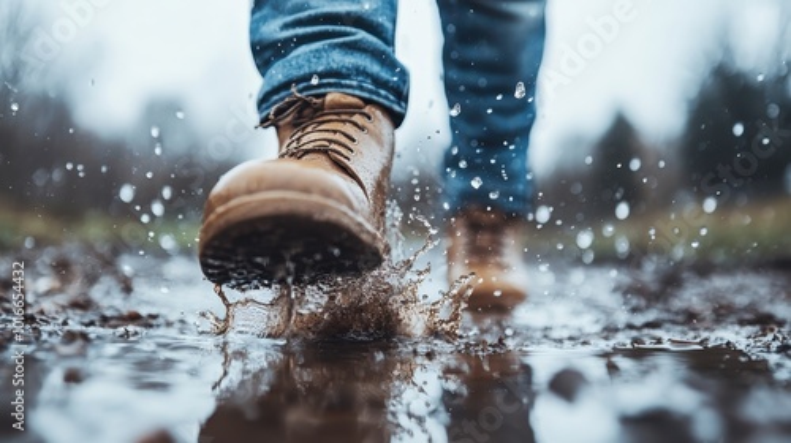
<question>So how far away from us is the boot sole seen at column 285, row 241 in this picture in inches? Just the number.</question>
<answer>28.1</answer>
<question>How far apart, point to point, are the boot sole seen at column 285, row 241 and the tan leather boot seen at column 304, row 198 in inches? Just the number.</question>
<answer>1.1</answer>
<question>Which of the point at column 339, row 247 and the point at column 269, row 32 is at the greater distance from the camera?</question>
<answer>point at column 269, row 32</answer>
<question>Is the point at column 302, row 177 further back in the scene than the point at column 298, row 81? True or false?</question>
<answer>false</answer>
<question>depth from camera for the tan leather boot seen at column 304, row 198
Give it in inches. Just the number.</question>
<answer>28.0</answer>
